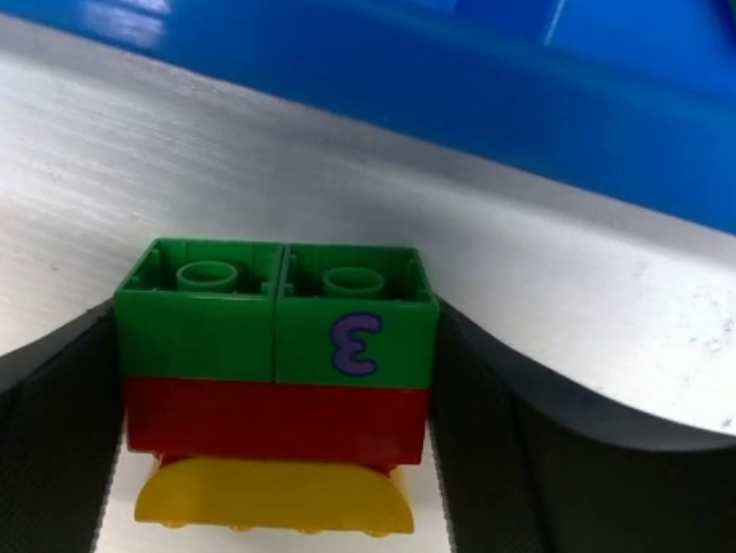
1. Give the horizontal direction the red block at <176, 417> has to move in to be centred in the image.
Right
2. Are my jaws positioned on the right of the green block at <356, 307>? Return a boolean.
False
3. Direction in the image for moving the red block at <176, 417> to the green block at <356, 307>? Answer up or down.
Up
